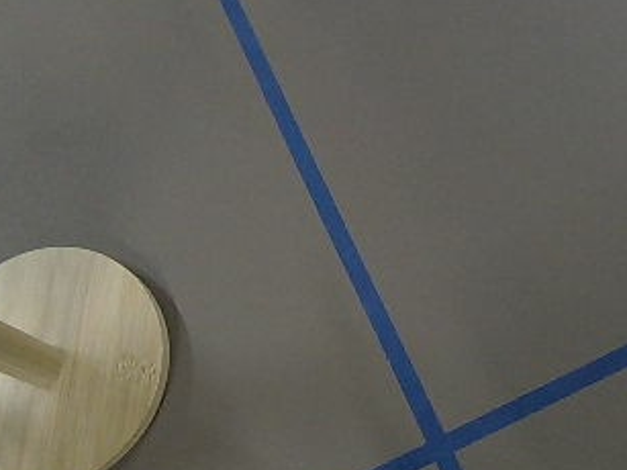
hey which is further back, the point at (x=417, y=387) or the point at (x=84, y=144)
That would be the point at (x=84, y=144).
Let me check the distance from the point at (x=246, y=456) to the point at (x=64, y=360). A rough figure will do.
Looks like 107 mm.
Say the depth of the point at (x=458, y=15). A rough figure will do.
Estimated at 530 mm.
